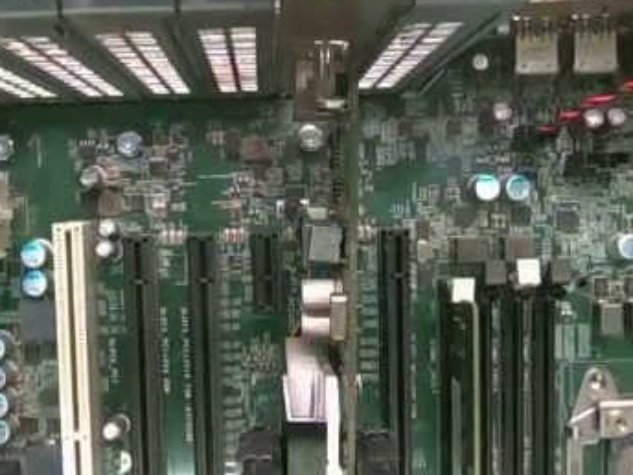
Along the camera's viewing axis, the spot at pixel x=339, y=17 is 13.6 cm out.
The actual distance between the spot at pixel x=19, y=139 and the spot at pixel x=444, y=0 is close to 15.6 cm.
The z-distance from the camera to the spot at pixel x=19, y=139 is 23.0 cm.
